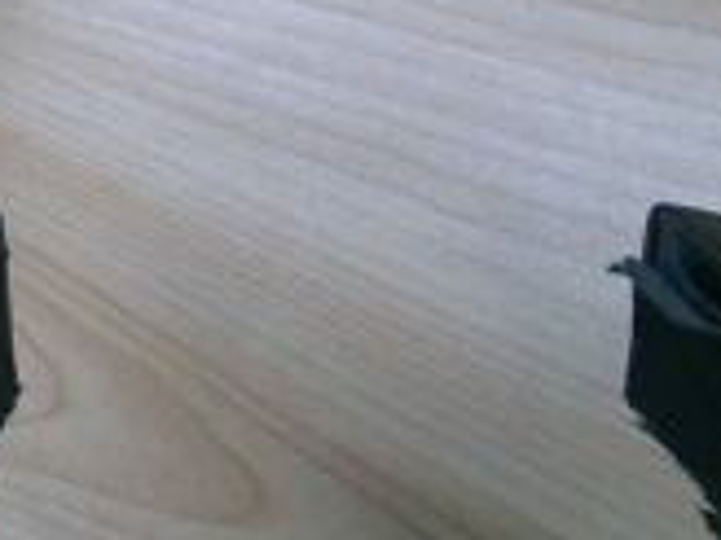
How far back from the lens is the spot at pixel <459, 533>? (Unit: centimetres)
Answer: Its depth is about 14.4cm.
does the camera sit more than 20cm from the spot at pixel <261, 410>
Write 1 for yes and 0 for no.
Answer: 0
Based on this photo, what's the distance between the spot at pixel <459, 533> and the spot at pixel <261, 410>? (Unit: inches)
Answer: Looks like 1.3in.
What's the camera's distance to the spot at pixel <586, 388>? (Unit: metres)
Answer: 0.150m, roughly.
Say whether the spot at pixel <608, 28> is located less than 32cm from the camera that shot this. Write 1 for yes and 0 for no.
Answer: 1
